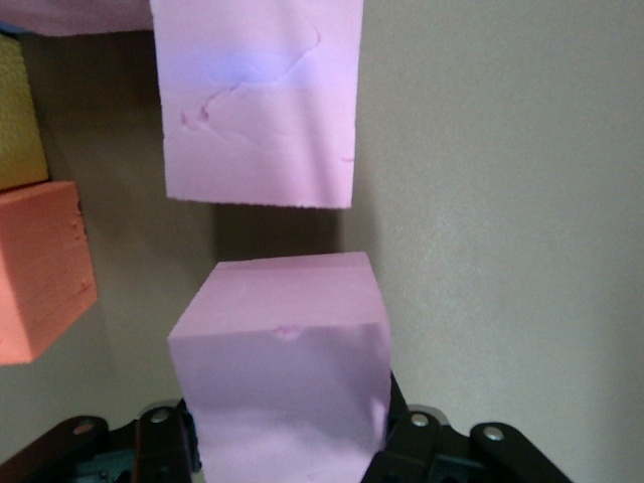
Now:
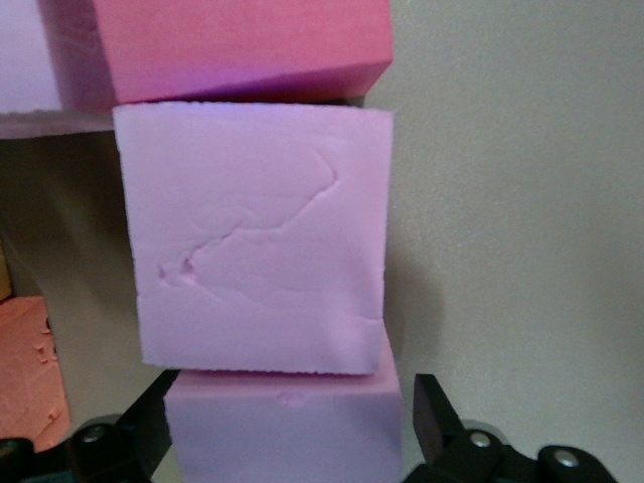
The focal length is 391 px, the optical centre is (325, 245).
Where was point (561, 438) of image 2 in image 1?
[515, 319]
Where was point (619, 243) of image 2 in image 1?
[568, 143]
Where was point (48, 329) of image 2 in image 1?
[80, 211]
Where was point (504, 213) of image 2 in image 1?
[470, 114]
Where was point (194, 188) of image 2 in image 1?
[210, 46]
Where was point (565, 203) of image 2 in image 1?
[523, 106]
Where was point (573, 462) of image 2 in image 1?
on the gripper
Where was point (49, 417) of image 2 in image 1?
[82, 284]
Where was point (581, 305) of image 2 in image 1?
[534, 199]
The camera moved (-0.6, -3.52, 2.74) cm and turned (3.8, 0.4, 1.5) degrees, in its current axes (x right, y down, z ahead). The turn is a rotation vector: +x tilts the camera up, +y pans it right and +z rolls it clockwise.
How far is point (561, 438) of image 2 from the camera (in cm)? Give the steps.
Match in image 1: (515, 319)
Lens distortion: small
Corrected for the turn = (515, 319) rotated by (-3.8, -0.4, -1.5) degrees = (517, 341)
Shift in y = 341 - 438 = -97 px
Pixels from centre = 341 - 245 = 96 px
Depth = (focal length × move down - pixels from centre × move ahead) / shift = (391 × (-3.52) - 96 × 2.74) / (-97) = (-1376.32 - 263.04) / (-97) = -1639.36 / (-97) = 16.9 cm
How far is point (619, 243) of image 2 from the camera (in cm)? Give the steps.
Match in image 1: (568, 143)
Lens distortion: small
Corrected for the turn = (568, 143) rotated by (-3.8, -0.4, -1.5) degrees = (558, 165)
Shift in y = 165 - 243 = -78 px
Pixels from centre = 165 - 245 = -80 px
Depth = (focal length × move down - pixels from centre × move ahead) / shift = (391 × (-3.52) - (-80) × 2.74) / (-78) = (-1376.32 - (-219.2)) / (-78) = -1157.12 / (-78) = 14.8 cm
